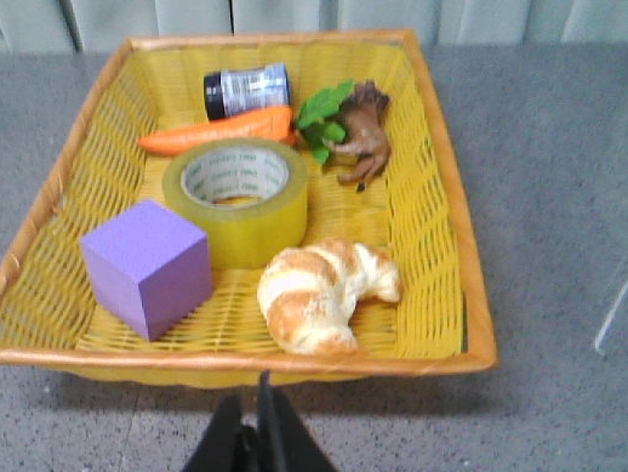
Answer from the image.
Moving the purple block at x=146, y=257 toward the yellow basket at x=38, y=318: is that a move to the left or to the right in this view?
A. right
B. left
B.
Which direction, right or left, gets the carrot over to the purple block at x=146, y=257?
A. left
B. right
A.
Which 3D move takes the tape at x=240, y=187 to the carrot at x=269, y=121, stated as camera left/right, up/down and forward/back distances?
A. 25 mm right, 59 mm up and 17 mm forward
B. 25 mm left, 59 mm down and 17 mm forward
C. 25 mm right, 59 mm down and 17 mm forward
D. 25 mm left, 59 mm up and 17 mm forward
A.
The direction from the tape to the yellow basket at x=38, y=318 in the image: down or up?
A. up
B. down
B.
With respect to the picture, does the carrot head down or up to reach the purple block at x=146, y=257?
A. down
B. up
A.
